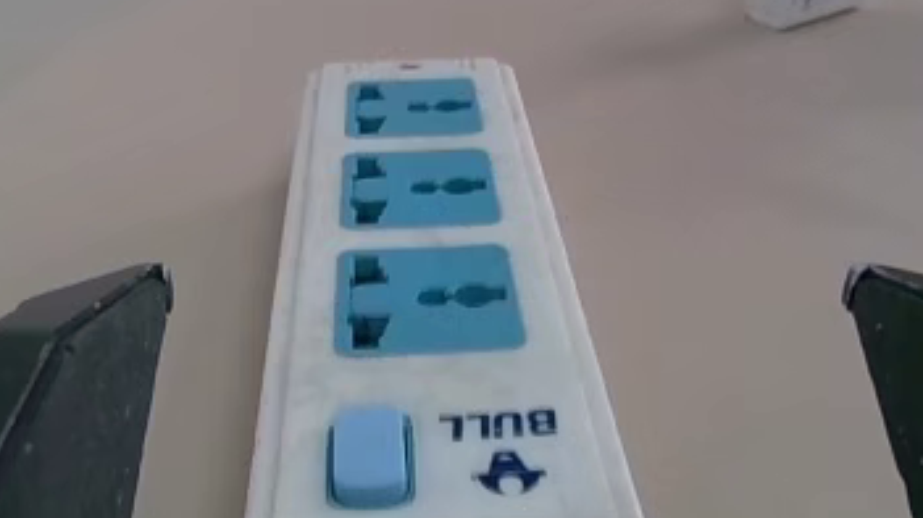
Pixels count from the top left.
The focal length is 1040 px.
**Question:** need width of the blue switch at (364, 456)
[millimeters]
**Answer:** About 12 millimeters

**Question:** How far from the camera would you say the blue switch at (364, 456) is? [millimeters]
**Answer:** About 147 millimeters

